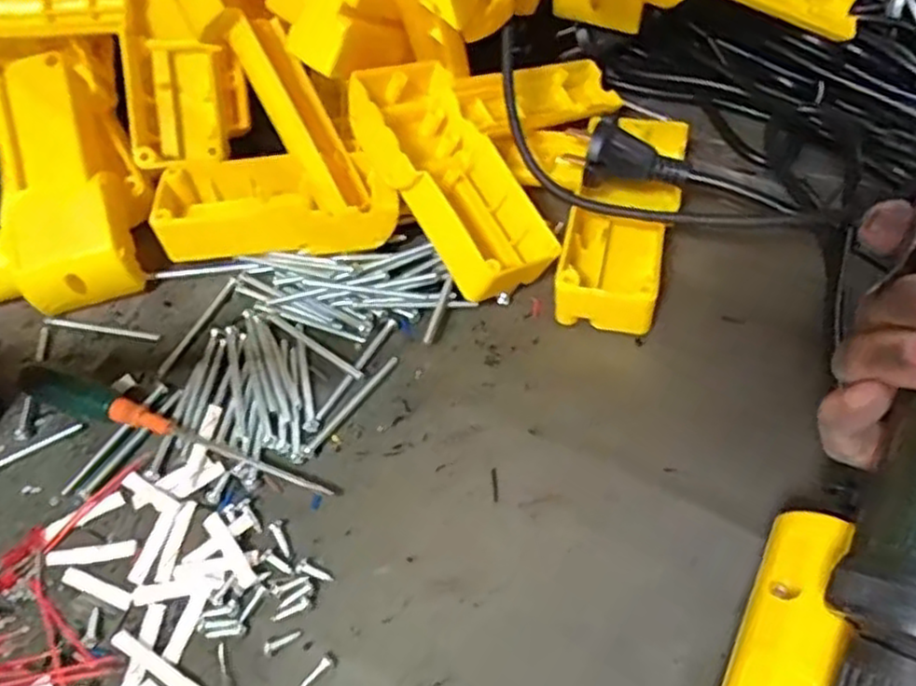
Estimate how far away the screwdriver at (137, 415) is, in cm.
30.0
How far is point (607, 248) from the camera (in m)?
0.327
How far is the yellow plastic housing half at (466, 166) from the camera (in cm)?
33.1
